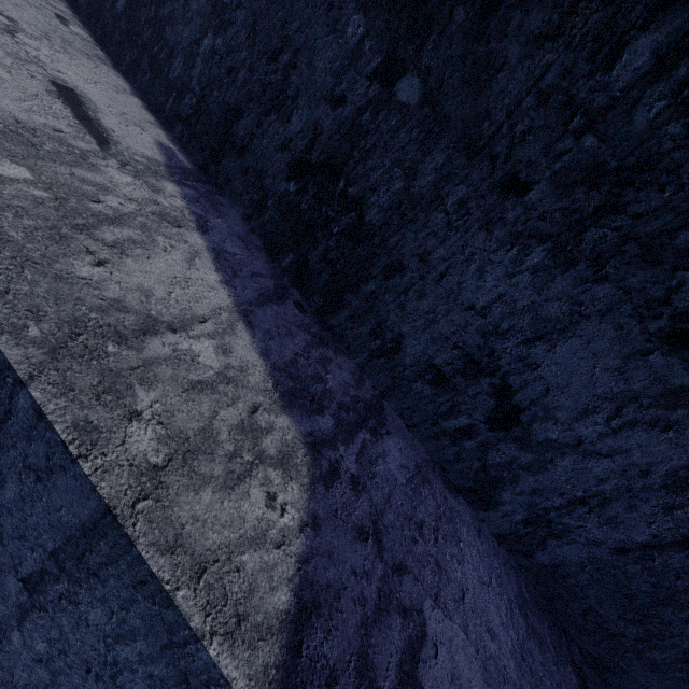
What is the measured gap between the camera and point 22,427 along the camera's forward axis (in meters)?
1.50

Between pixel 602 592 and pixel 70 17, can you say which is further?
pixel 70 17

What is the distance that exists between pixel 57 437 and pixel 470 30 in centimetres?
323

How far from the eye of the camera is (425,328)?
314 centimetres

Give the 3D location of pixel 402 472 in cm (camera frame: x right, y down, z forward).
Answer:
(49, 108, 291)

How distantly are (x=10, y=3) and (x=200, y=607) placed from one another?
16.6 feet

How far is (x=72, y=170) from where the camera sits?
2352 mm

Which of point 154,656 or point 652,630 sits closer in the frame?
point 154,656

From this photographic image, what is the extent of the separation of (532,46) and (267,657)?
3425mm

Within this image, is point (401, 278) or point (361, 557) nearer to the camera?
point (361, 557)

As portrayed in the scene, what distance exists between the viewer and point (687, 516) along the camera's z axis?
104 inches

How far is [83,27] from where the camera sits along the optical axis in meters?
3.85

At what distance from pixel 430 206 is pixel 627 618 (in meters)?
3.96

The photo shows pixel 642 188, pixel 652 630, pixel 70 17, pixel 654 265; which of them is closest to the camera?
pixel 642 188

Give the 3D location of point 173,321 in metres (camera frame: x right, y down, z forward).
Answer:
(-1.07, -0.15, 2.16)

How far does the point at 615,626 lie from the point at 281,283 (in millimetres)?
4361

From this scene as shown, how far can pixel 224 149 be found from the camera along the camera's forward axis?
3582 mm

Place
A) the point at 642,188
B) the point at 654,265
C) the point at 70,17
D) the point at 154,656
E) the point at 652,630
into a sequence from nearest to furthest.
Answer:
the point at 154,656, the point at 642,188, the point at 654,265, the point at 652,630, the point at 70,17

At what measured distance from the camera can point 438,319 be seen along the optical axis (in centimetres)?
308

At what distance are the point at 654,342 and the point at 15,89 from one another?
486 cm

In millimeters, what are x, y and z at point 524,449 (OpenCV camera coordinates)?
(1587, 924, 3031)

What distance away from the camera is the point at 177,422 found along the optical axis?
1.77 meters

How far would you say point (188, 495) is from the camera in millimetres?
1590
